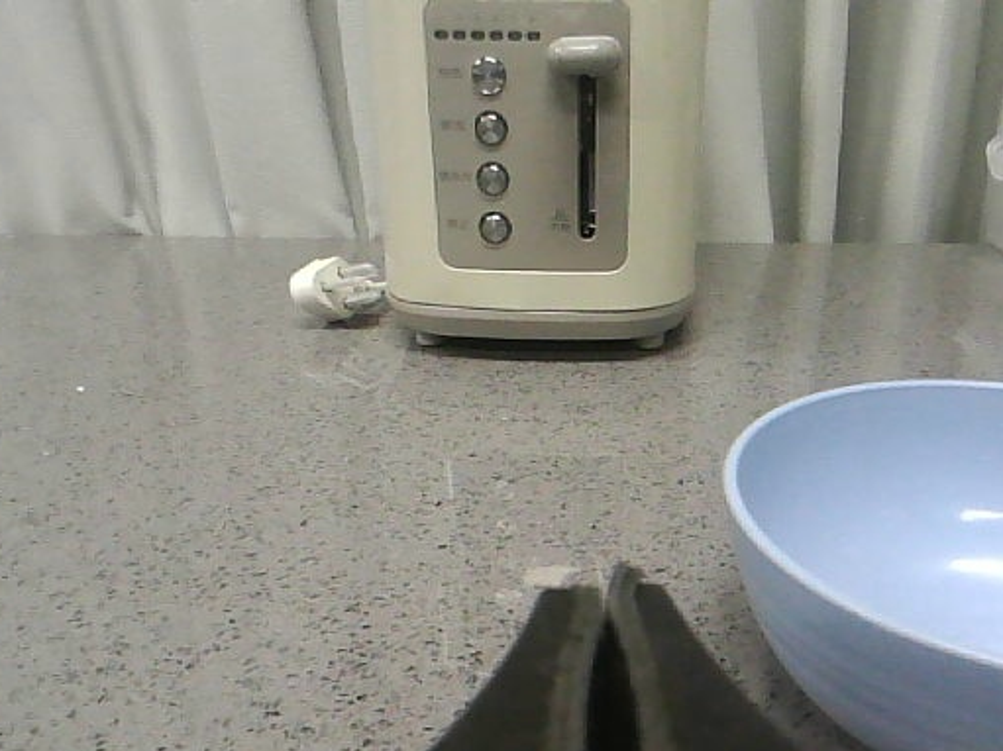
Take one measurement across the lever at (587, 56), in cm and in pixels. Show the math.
Physical size ~ 3.0 cm
Endpoints: (548, 56), (623, 56)
Size in the image = 623 - 548 = 75 px
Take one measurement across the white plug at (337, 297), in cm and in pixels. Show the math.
Physical size ~ 3.4 cm
Endpoints: (337, 257), (337, 322)
Size in the image = 322 - 257 = 65 px
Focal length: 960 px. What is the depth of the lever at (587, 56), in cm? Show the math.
Depth = focal length * physical size / size in the image = 960 * 3.0 / 75 = 38.4 cm
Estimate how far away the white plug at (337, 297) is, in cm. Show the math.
Depth = focal length * physical size / size in the image = 960 * 3.4 / 65 = 50.2 cm
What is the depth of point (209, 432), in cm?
38.1
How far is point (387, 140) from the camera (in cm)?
42.1
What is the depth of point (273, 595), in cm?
27.6
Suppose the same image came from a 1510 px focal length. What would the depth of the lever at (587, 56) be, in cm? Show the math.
Depth = focal length * physical size / size in the image = 1510 * 3.0 / 75 = 60.4 cm
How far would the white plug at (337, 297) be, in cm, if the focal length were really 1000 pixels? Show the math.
Depth = focal length * physical size / size in the image = 1000 * 3.4 / 65 = 52.3 cm
